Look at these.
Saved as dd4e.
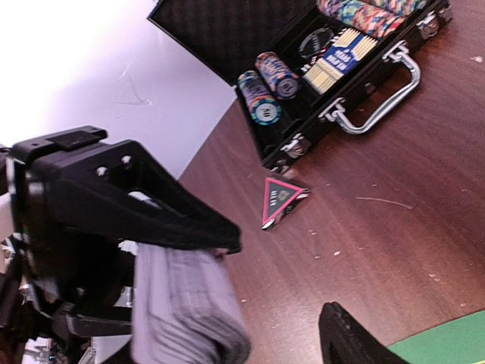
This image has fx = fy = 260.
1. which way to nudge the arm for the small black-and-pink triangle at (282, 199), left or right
My answer: right.
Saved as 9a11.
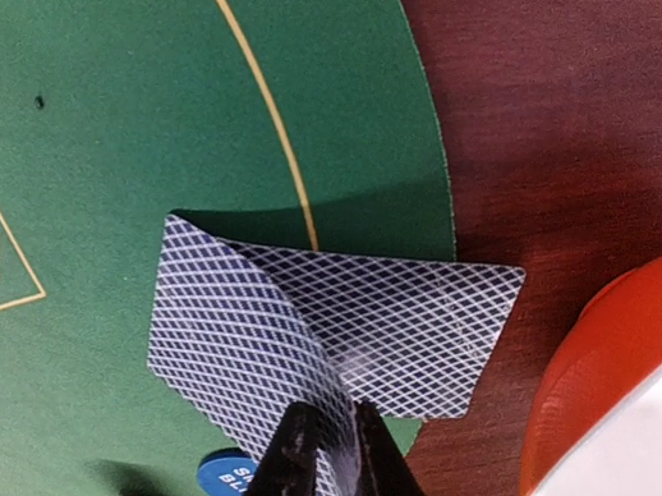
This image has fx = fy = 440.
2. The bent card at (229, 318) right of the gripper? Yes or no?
No.
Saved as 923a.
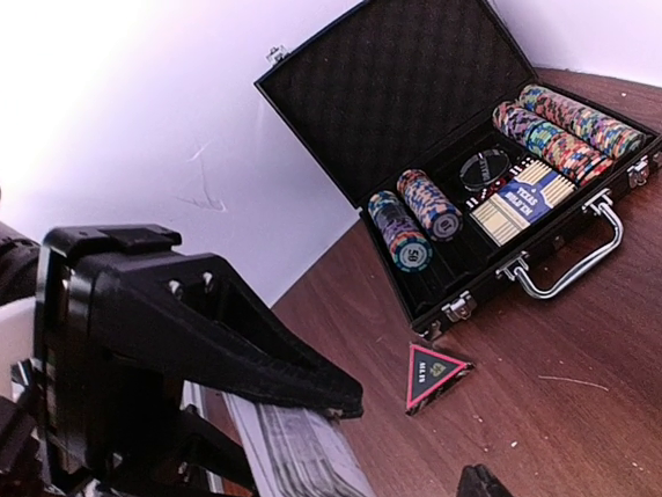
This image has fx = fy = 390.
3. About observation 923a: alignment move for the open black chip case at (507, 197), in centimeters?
Jog 12.7 centimeters to the right and 1.3 centimeters up.
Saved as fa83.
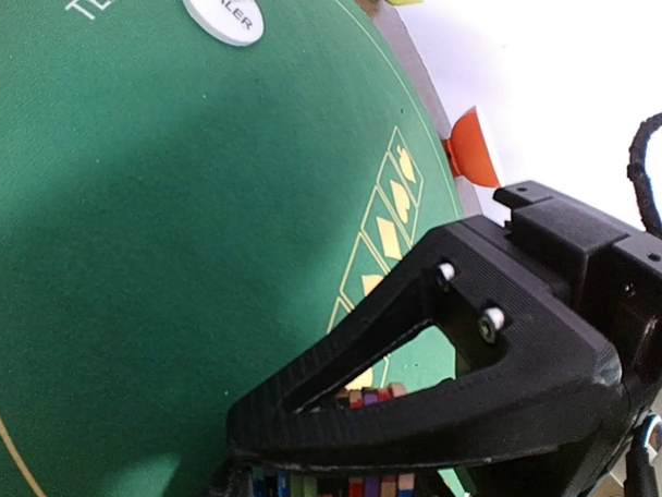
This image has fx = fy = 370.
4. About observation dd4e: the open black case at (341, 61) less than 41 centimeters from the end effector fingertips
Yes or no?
Yes.
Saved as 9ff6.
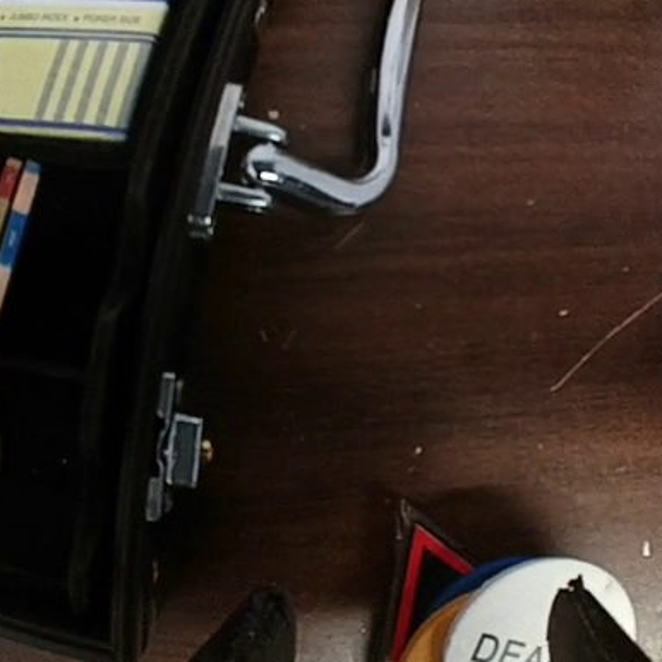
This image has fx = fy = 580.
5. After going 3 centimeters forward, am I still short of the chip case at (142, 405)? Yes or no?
No.
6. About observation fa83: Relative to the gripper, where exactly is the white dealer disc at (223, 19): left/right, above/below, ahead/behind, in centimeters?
Estimate: 4.5 centimeters to the left, 13.1 centimeters up and 9.6 centimeters forward.
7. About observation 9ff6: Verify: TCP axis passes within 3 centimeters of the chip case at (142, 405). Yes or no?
No.
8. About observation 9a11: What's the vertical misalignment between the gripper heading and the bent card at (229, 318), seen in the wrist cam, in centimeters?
Offset is 1.4 centimeters up.
